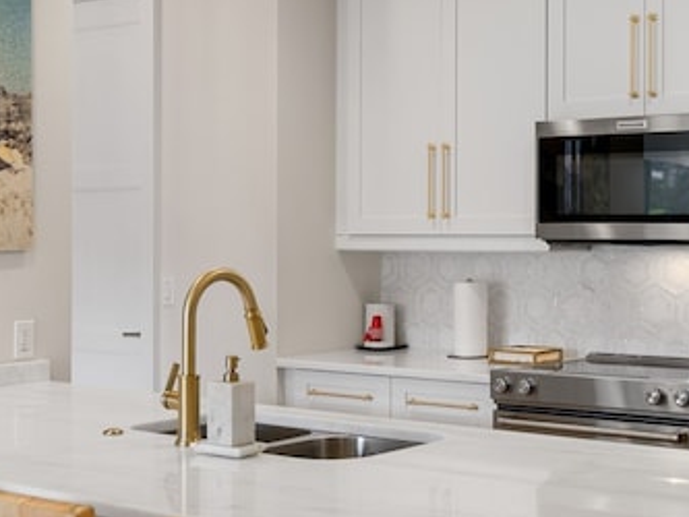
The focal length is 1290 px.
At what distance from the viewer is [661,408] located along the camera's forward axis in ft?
12.4

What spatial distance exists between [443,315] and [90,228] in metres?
1.53

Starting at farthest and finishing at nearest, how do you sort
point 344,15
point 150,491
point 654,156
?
point 344,15 > point 654,156 > point 150,491

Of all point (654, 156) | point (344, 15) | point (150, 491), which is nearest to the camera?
point (150, 491)

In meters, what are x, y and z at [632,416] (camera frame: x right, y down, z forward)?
(0.86, 0.48, 3.85)

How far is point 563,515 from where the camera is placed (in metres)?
2.00

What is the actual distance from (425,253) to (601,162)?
1.07 m

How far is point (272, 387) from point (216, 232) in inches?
25.1

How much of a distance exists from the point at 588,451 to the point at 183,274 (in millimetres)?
2778

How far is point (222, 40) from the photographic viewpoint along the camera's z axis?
16.0 ft

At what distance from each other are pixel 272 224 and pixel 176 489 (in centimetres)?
252

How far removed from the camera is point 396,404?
443 cm

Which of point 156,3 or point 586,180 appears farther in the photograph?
point 156,3

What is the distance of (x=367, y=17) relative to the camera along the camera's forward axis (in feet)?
15.8

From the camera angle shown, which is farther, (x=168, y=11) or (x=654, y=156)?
(x=168, y=11)

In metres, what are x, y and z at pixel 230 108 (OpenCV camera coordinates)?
(-0.43, -0.56, 4.86)

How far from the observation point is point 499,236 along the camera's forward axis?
450cm

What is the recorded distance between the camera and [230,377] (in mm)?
2602

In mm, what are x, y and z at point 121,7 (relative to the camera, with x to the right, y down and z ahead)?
(-901, -1016, 5254)

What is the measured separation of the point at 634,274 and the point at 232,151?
155 cm

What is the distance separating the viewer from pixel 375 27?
15.8 ft

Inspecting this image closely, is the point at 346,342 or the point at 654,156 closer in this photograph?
the point at 654,156

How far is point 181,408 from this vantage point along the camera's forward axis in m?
2.66
